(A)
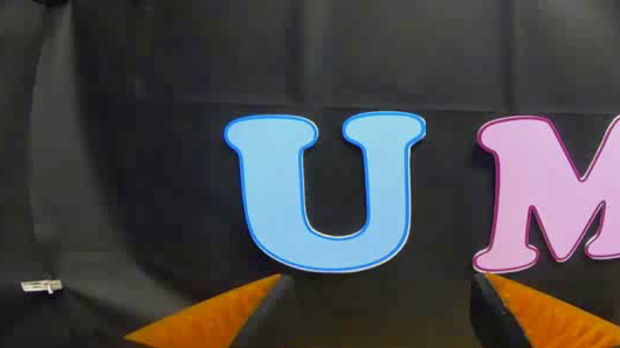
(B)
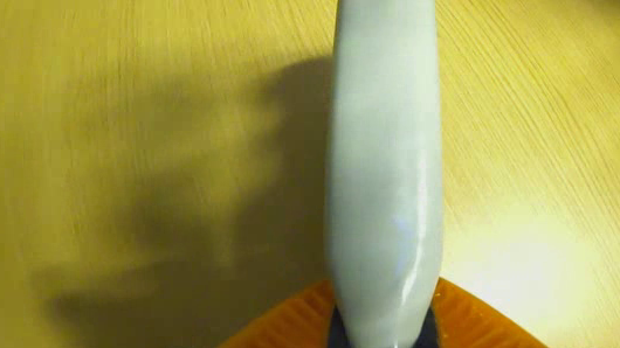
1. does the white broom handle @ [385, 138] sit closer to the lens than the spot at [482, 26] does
Yep.
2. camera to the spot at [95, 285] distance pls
18.9 cm.
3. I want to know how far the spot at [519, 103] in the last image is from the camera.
19.4 cm.
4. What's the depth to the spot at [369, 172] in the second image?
11.0 cm.
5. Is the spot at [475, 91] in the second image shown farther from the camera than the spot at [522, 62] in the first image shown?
Nope.
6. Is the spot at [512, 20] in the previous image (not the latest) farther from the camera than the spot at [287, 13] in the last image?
Yep.
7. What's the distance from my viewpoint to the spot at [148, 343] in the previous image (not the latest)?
9.2 cm.
